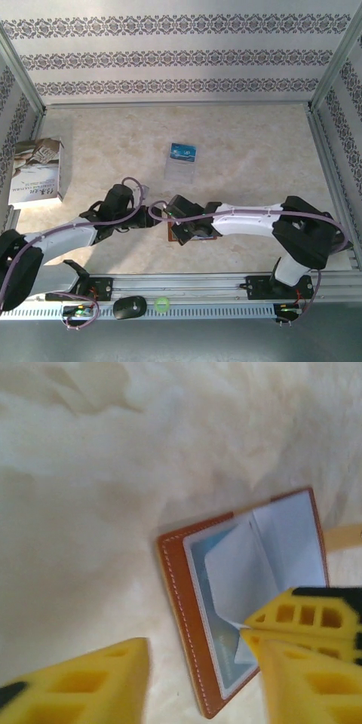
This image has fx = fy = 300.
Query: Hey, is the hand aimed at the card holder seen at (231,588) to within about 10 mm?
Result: No.
